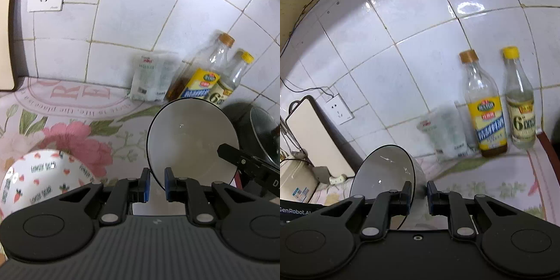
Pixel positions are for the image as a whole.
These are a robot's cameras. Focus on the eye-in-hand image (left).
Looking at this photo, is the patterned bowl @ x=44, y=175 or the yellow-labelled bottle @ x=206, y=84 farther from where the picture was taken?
the yellow-labelled bottle

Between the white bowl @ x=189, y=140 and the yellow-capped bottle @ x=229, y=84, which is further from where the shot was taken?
the yellow-capped bottle

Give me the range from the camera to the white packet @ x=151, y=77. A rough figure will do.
38 cm

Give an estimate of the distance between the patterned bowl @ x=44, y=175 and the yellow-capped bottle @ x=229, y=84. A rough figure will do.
50 cm

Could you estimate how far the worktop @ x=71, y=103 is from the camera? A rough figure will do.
36 cm

